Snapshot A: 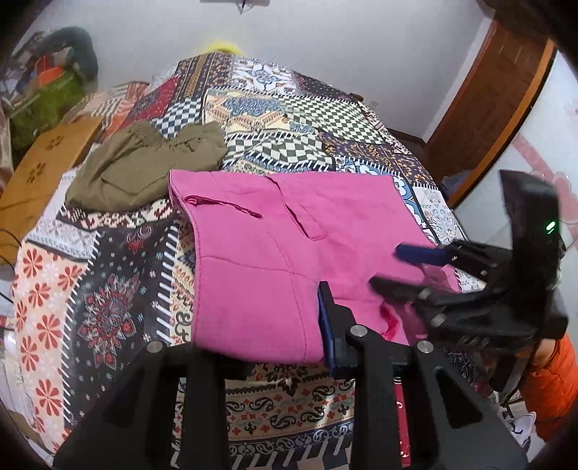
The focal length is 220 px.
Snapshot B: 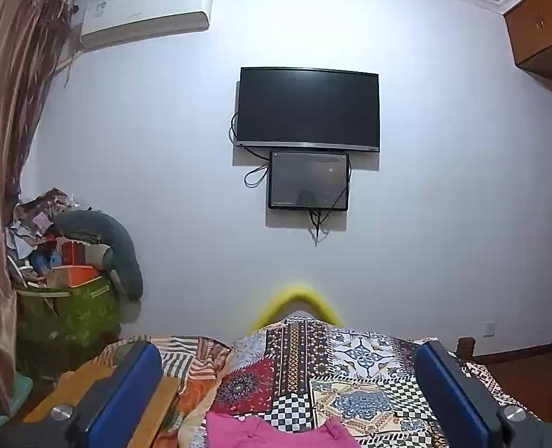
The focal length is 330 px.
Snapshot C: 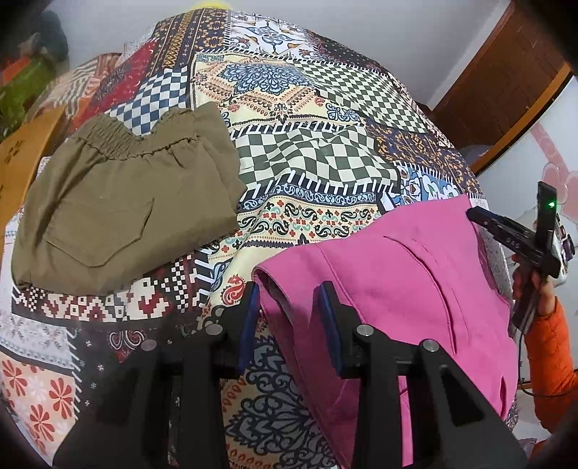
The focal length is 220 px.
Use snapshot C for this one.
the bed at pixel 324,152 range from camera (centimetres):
21
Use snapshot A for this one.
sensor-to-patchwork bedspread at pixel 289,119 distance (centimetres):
39
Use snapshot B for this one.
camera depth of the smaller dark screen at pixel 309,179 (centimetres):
160
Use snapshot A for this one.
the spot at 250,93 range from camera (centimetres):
49
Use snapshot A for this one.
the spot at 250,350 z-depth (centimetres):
7
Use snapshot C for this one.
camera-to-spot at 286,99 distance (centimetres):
23
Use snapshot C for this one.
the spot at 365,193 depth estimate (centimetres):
20
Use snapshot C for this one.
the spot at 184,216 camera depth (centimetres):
13
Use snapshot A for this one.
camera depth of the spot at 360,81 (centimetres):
137
